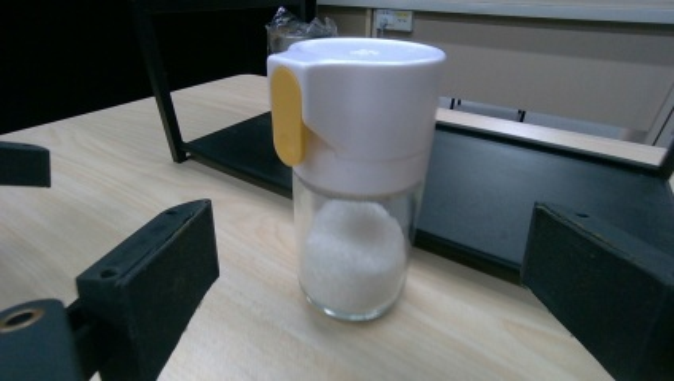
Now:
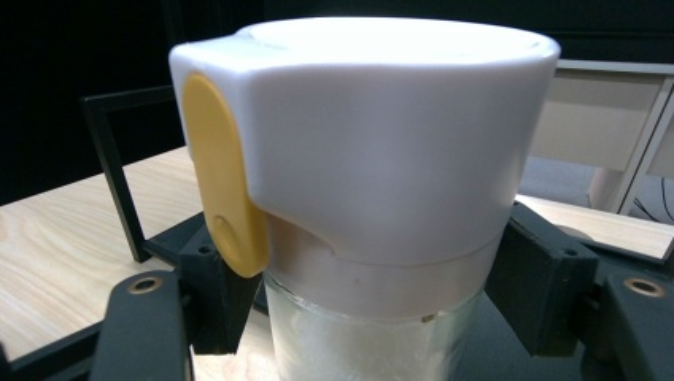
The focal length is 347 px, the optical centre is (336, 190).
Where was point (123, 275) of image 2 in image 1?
[165, 171]
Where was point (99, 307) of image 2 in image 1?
[148, 190]
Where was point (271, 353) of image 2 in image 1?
[296, 222]
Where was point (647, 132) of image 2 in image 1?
out of view
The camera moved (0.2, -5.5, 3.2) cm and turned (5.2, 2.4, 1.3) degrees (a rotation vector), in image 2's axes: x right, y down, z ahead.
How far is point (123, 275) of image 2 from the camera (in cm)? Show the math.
In image 1: (165, 171)
Lens distortion: small
Corrected for the turn = (165, 171) rotated by (-5.2, -2.4, -1.3) degrees = (147, 207)
Parallax in y = 207 − 275 = -68 px
Pixels from centre = 207 − 190 = 17 px
Depth = (focal length × move down − pixels from centre × move ahead) / parallax = (347 × (-5.5) − 17 × 3.2) / (-68) = (-1908.5 − 54.4) / (-68) = -1962.9 / (-68) = 28.9 cm
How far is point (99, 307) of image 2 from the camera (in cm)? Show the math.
In image 1: (148, 190)
Lens distortion: small
Corrected for the turn = (148, 190) rotated by (-5.2, -2.4, -1.3) degrees = (128, 227)
Parallax in y = 227 − 307 = -80 px
Pixels from centre = 227 − 190 = 37 px
Depth = (focal length × move down − pixels from centre × move ahead) / parallax = (347 × (-5.5) − 37 × 3.2) / (-80) = (-1908.5 − 118.4) / (-80) = -2026.9 / (-80) = 25.3 cm
